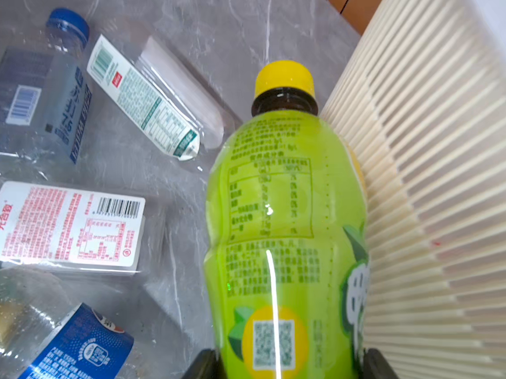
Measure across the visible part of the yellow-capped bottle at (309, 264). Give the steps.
Physical size ≈ 5.0 cm
Edge pixels: (205, 264), (368, 264)
Apparent size = 368 - 205 = 163 px
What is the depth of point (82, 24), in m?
0.29
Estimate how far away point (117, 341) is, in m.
0.19
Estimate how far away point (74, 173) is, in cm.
26.9
